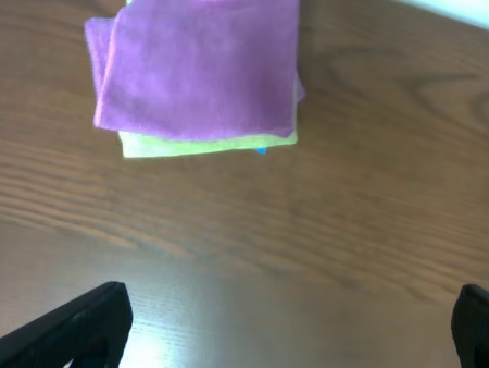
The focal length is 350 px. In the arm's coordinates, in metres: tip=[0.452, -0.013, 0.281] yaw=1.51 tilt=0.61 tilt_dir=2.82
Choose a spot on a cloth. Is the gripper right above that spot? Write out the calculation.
Cloth: at (200, 88)
Spot straight below the gripper: (238, 243)
Gap right in the image ≈ -0.040 m
Gap up in the image ≈ 0.134 m
Image right, in the arm's axes = (cos(yaw), sin(yaw)) = (cos(1.51), sin(1.51)) = (0.061, 0.998)
Image up, in the arm's axes = (-sin(yaw), cos(yaw)) = (-0.998, 0.061)
Move = gap right · image right + gap up · image up = -0.040 · (0.061, 0.998) + 0.134 · (-0.998, 0.061) = (-0.136, -0.032) m
Goal = tip + move = (0.452, -0.013) + (-0.136, -0.032) = (0.316, -0.045) m
Distance to move = √((-0.136)² + (-0.032)²) = 0.140 m
Lined up (within 0.02 m)? 0.140 ≥ 0.02, so no
